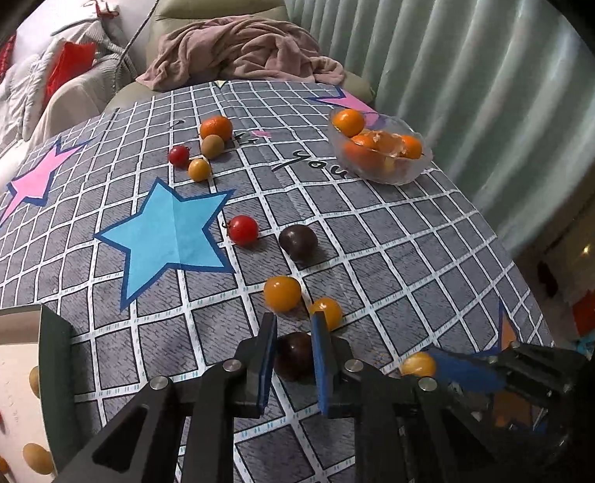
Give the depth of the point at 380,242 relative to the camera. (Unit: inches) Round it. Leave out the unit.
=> 8
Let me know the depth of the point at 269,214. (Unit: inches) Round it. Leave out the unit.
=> 8
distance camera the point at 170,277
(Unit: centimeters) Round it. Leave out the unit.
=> 15
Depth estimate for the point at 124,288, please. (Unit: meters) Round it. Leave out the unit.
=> 0.14
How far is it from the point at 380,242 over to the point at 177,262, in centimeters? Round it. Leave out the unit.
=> 16
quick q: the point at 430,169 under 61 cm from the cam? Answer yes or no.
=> Yes
